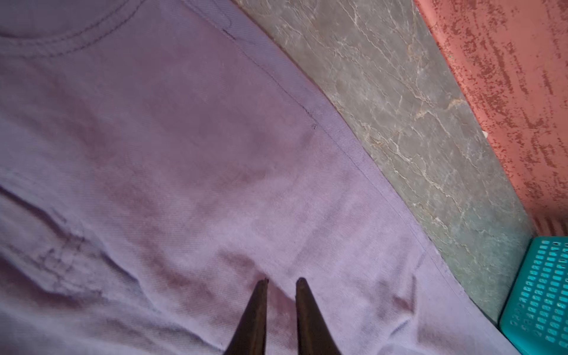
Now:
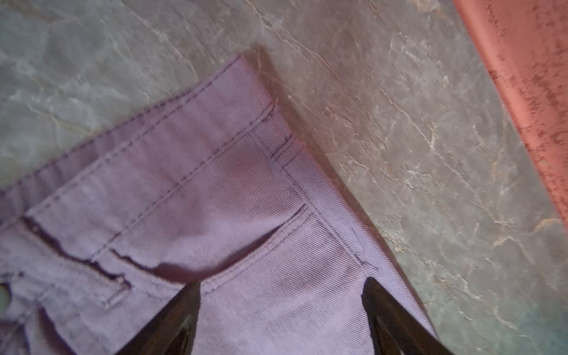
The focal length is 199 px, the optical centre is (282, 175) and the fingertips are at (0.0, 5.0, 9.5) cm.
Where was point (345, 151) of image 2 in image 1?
[279, 15]
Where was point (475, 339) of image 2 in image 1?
[410, 195]
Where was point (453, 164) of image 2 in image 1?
[375, 41]
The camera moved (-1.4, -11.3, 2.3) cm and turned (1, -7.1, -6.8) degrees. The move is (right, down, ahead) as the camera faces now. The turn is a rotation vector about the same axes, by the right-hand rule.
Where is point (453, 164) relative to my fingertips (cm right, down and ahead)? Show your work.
Match in image 1: (375, 41)
Lens distortion: small, but non-square pixels can throw off triangulation
Depth ≈ 19.0 cm
Right of the camera = (x - centre x) × depth / focal length = (453 - 282) × 19.0 / 199 = 16.3 cm
Down from the camera = (y - centre y) × depth / focal length = (164 - 175) × 19.0 / 199 = -1.1 cm
Offset = (right, down, depth) - fingertips = (16.3, -1.1, 19.0) - (0.0, 5.0, 9.5) = (16.3, -6.1, 9.5) cm
If I closed now, would that point be between the fingertips? no
